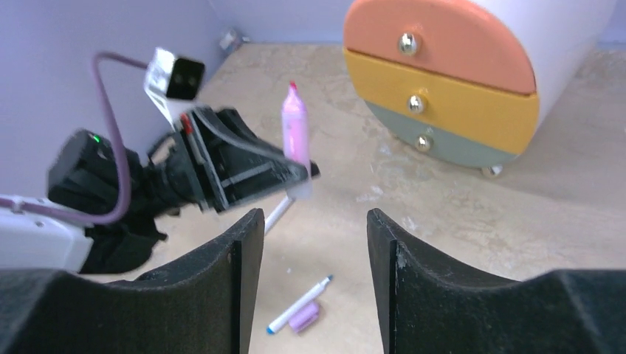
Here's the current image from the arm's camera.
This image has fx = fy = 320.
Q1. The spot at pixel [277, 268] closer than the spot at pixel [386, 20]?
A1. no

Q2. Guess how far the spot at pixel [555, 144] is from the lens.
A2. 409 millimeters

Q3. Can you tell me whether the spot at pixel [59, 293] or the spot at pixel [592, 72] is closer to the camera?
A3. the spot at pixel [59, 293]

Q4. Guess how far the spot at pixel [195, 77] is from the lens.
A4. 312 millimeters

Q5. Estimate the distance between the camera and the spot at pixel [64, 161].
A5. 282 millimeters

